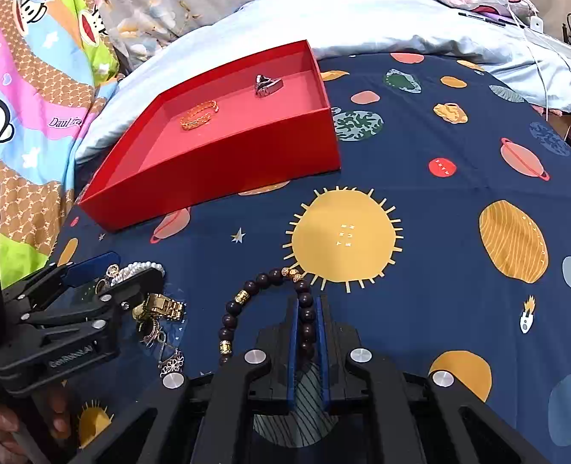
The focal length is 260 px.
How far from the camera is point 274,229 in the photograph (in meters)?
0.17

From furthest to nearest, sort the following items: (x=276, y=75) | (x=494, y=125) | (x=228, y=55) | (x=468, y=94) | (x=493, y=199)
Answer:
(x=228, y=55)
(x=276, y=75)
(x=468, y=94)
(x=494, y=125)
(x=493, y=199)

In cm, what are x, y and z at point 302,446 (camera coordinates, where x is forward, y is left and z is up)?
(9.3, -0.6, -9.9)

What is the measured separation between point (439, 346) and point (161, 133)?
16.04 inches

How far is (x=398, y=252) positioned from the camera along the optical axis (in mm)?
135

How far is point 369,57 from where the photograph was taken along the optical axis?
0.29 meters

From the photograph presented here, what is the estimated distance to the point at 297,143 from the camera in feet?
0.54

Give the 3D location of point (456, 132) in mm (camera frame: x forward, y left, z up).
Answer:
(178, -141, 86)

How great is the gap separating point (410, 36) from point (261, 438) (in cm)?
47.4

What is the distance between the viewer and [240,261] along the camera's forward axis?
0.17 meters

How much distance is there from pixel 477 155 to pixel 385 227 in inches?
4.12

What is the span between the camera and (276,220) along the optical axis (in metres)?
0.17

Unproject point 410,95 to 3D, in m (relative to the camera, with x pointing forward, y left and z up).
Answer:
(0.227, -0.126, 0.144)

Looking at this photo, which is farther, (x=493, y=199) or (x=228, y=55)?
(x=228, y=55)

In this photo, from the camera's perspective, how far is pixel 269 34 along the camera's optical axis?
44.5 cm

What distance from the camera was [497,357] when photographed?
0.09 m

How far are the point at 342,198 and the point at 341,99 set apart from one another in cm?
14.3

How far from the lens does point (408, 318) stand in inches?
4.49

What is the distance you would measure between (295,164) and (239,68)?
246mm

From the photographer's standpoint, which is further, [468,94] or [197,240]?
[468,94]

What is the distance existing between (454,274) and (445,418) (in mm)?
94

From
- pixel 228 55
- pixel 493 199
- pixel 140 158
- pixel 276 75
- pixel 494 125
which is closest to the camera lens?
pixel 493 199

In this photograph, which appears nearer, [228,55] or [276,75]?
[276,75]
